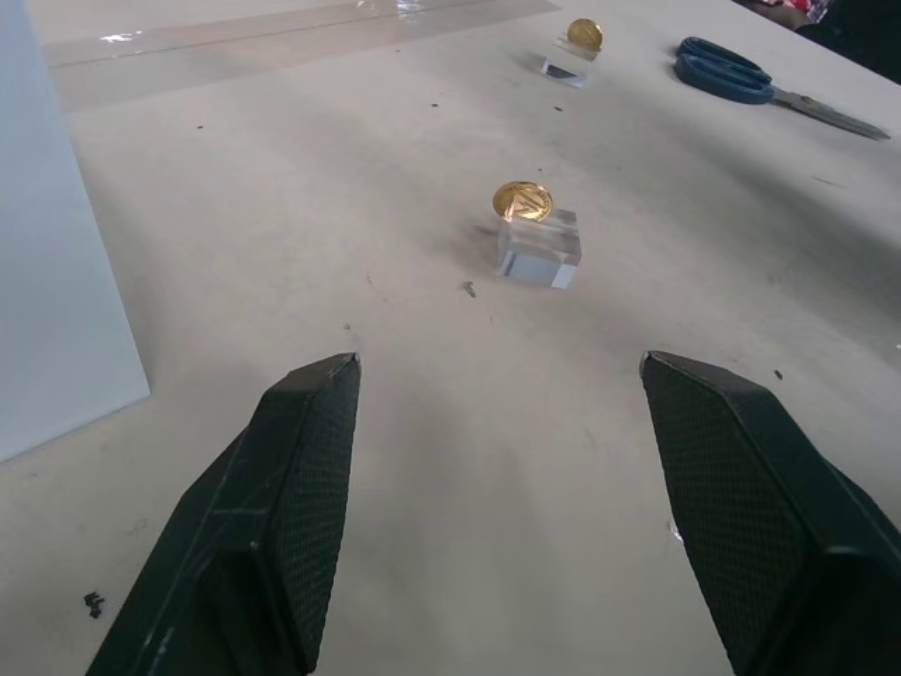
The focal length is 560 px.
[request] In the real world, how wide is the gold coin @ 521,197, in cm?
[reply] approximately 1.4 centimetres
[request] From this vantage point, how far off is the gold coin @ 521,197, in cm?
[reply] approximately 22.4 centimetres
